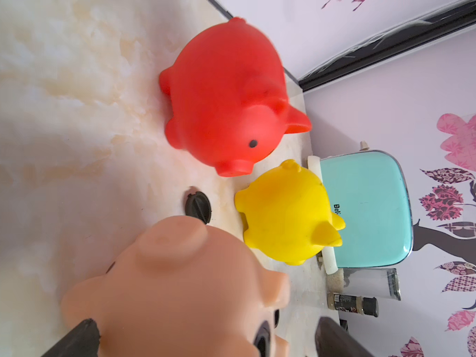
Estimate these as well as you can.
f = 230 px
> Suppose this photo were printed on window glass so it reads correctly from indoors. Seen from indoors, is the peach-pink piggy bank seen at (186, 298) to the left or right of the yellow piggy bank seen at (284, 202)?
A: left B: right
A
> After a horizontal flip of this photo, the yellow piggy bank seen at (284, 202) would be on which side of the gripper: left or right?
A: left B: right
A
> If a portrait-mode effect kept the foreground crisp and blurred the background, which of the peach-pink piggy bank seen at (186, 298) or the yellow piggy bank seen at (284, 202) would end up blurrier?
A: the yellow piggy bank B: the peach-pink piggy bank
A
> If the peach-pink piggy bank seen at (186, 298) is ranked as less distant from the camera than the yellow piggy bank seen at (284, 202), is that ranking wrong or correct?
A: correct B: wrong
A
